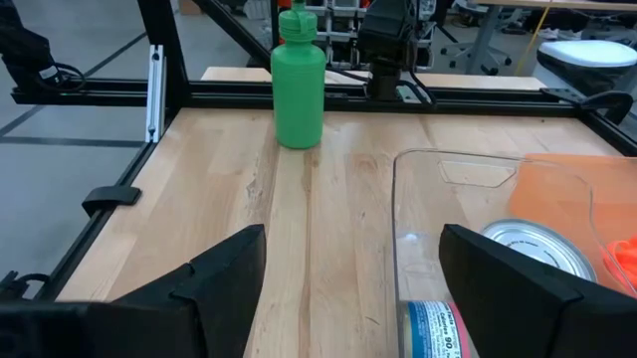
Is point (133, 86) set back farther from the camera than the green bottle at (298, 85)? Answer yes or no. yes
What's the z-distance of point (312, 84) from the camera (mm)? 421 mm.
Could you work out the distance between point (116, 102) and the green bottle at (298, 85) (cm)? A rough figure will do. Roughly 35 cm in a straight line.
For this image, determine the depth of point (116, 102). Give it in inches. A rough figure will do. Somewhere near 22 in.
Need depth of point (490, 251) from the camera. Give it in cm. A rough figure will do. Roughly 8 cm from the viewpoint.
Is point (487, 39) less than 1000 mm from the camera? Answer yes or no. no
